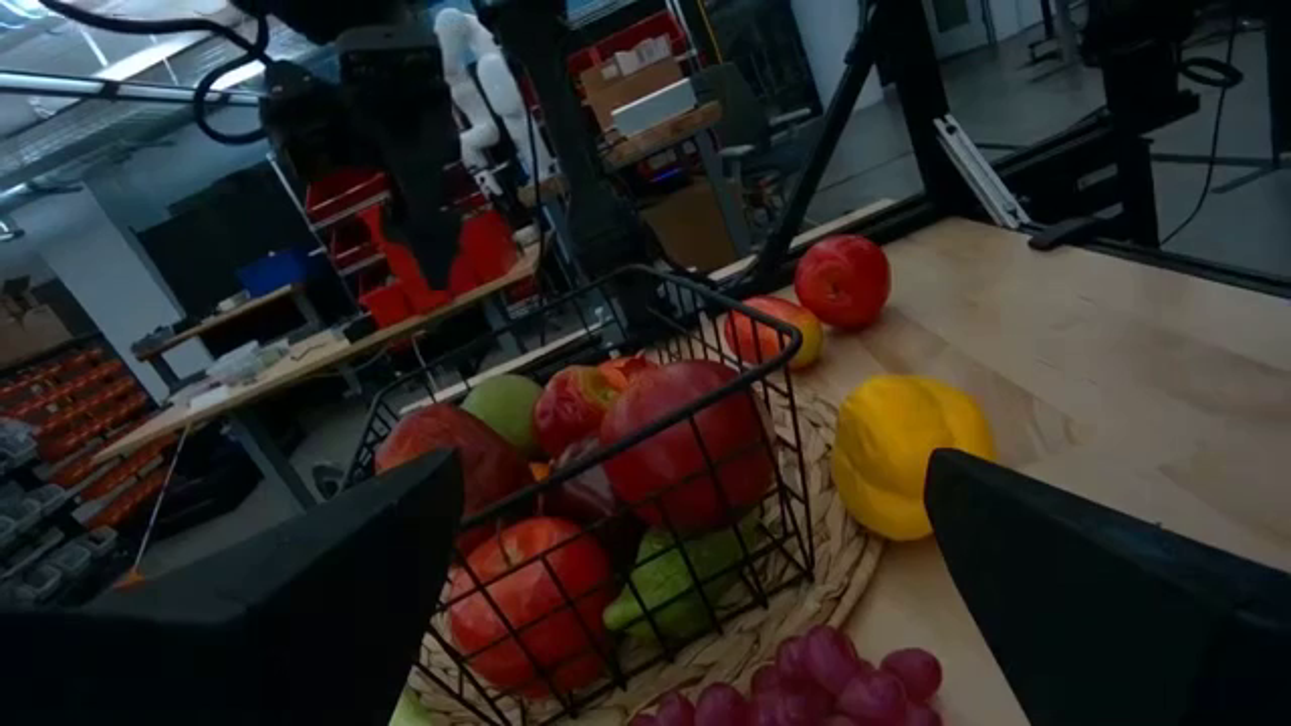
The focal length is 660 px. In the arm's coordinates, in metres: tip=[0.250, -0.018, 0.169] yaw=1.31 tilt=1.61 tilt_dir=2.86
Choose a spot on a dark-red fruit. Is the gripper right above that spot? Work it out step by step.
Dark-red fruit: at (884, 696)
Spot straight below the gripper: below the picture
Gap right in the picture ≈ 0.017 m
Gap up in the picture ≈ 0.072 m
Picture right, in the arm's axes = (cos(yaw), sin(yaw)) = (cos(1.31), sin(1.31)) = (0.258, 0.966)
Picture up, in the arm's axes = (-sin(yaw), cos(yaw)) = (-0.966, 0.258)
Move = gap right × picture right + gap up × picture up = 0.017 × (0.258, 0.966) + 0.072 × (-0.966, 0.258) = (-0.065, 0.035) m
New position = tip + move = (0.250, -0.018) + (-0.065, 0.035) = (0.185, 0.017) m
Distance to move = √((-0.065)² + 0.035²) = 0.074 m
Lined up (within 0.02 m)? 0.074 ≥ 0.02, so no
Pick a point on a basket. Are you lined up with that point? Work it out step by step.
Basket: at (787, 583)
Spot straight below the gripper: below the picture
Gap right in the picture ≈ -0.004 m
Gap up in the picture ≈ 0.176 m
Picture right, in the arm's axes = (cos(yaw), sin(yaw)) = (cos(1.31), sin(1.31)) = (0.258, 0.966)
Picture up, in the arm's axes = (-sin(yaw), cos(yaw)) = (-0.966, 0.258)
Move = gap right × picture right + gap up × picture up = -0.004 × (0.258, 0.966) + 0.176 × (-0.966, 0.258) = (-0.171, 0.042) m
New position = tip + move = (0.250, -0.018) + (-0.171, 0.042) = (0.079, 0.024) m
Distance to move = √((-0.171)² + 0.042²) = 0.176 m
Lined up (within 0.02 m)? 0.176 ≥ 0.02, so no
